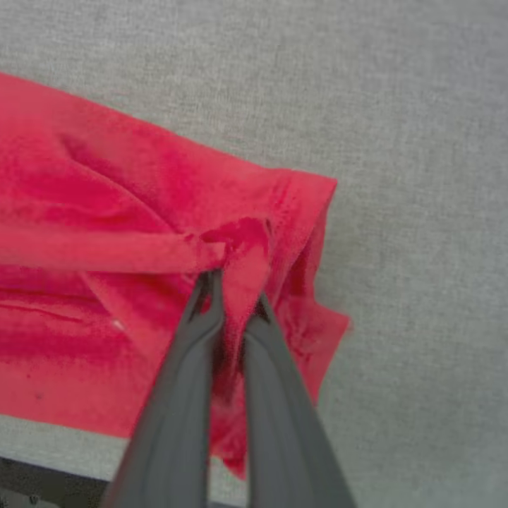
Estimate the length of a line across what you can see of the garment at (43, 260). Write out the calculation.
Actual size ≈ 13.2 cm
Opposite edges: (6, 413), (83, 99)
Size in pixels = √((83 − 6)² + (413 − 99)²) = 323 px
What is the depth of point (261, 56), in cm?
15.1
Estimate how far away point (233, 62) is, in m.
0.150
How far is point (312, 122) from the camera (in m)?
0.149
